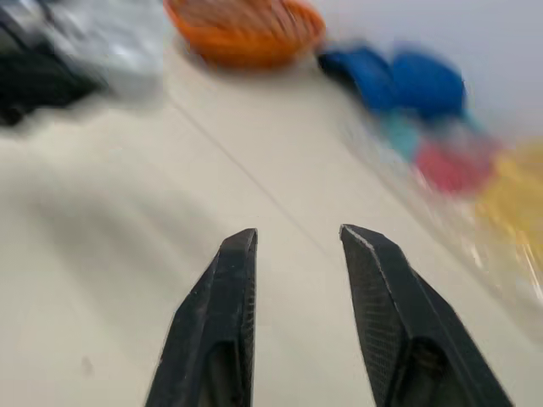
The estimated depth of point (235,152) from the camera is 45.2 centimeters.
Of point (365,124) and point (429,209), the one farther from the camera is point (365,124).
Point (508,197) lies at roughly 39.2 centimeters from the camera.
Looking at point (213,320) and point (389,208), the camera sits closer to point (213,320).
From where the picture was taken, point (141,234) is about 32.9 centimeters away.
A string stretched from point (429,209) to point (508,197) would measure 8.9 centimeters.
